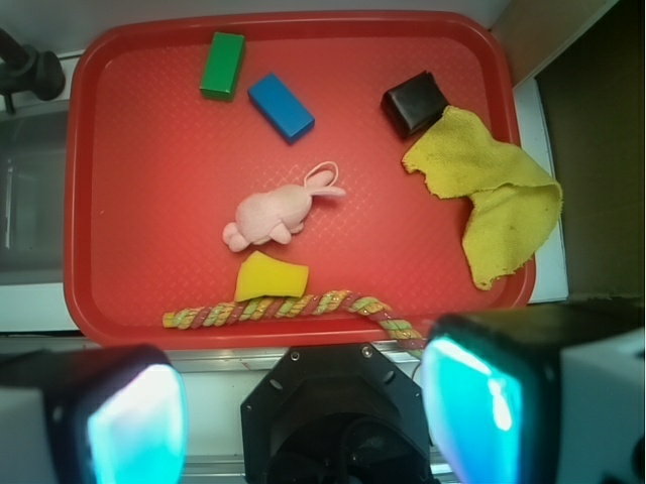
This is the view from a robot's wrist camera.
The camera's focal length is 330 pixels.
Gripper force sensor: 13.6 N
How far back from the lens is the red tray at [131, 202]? 29.1 cm.
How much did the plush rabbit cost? I can't tell its price from the photo.
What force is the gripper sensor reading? The gripper force sensor reads 13.6 N.
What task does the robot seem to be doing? Picking up or sorting small objects
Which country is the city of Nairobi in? Nairobi is in Kenya.
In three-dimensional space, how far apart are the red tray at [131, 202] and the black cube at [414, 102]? 26.1 cm.
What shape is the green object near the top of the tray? It is a rectangular block.
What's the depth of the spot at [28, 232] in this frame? 28.8 cm.
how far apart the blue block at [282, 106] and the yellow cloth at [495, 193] 19.8 cm.
